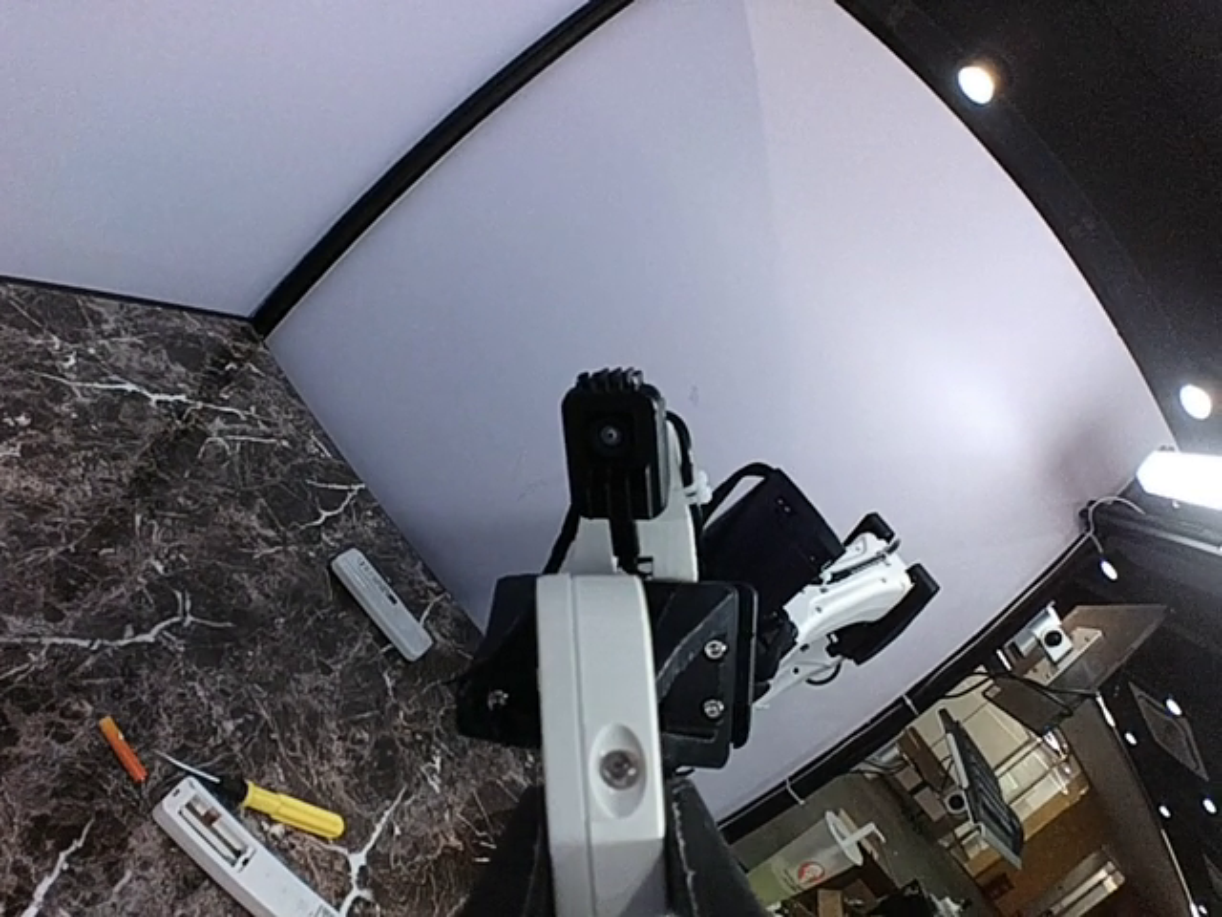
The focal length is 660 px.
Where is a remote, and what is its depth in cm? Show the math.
Pixel: (371, 591)
Opposite edges: (341, 555), (422, 654)
Span in pixels = √((422 - 341)² + (654 - 555)²) = 128 px
True span ≈ 13.0 cm
Depth = focal length × true span / span in pixels = 660 × 13.0 / 128 = 67.0 cm
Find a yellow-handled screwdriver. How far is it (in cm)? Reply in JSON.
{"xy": [235, 791], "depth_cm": 33.7}
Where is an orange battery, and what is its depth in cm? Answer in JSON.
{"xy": [111, 734], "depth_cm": 29.2}
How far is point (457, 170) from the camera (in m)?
0.850
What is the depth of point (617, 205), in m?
0.816
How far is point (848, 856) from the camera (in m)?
0.711
